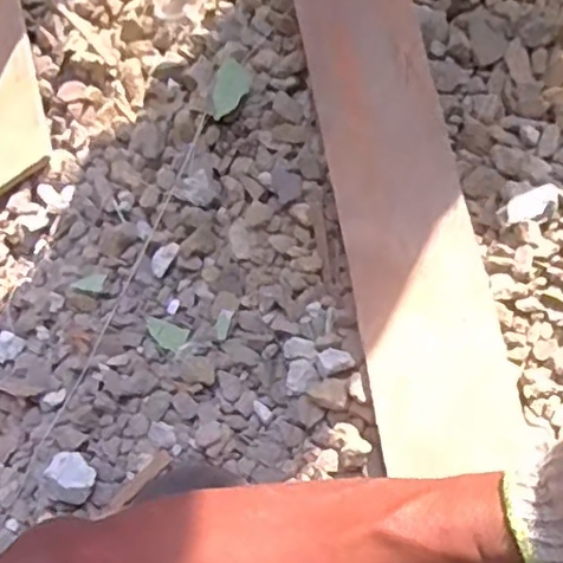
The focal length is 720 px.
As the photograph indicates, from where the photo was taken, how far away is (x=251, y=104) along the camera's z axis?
784 mm

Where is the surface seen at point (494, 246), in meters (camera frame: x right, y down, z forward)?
(0.193, -0.029, 0.652)

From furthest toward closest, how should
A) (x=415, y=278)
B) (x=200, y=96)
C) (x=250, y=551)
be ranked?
(x=200, y=96)
(x=415, y=278)
(x=250, y=551)

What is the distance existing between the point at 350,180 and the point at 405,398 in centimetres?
21.1

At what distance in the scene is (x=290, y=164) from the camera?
0.74m

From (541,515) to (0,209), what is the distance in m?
0.76

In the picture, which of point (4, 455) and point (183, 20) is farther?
point (183, 20)

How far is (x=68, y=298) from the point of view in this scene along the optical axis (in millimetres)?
741

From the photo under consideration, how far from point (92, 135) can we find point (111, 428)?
0.37 m

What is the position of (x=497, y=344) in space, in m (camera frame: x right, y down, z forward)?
(0.177, 0.054, 0.584)

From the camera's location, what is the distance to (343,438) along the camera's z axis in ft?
1.97

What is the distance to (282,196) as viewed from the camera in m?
0.72

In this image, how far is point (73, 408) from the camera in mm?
680

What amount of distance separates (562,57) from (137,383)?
19.80 inches

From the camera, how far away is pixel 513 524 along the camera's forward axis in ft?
0.83

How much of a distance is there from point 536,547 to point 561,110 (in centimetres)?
52.9

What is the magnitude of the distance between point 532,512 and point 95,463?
48.9cm

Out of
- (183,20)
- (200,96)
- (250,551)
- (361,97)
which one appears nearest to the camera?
(250,551)

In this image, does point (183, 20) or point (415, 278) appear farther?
point (183, 20)

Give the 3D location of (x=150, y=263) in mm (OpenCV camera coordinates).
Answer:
(-132, -16, 740)

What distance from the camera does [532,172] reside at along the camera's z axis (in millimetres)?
664

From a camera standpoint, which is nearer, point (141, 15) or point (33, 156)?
point (33, 156)

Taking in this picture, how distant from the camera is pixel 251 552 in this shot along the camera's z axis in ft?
0.94
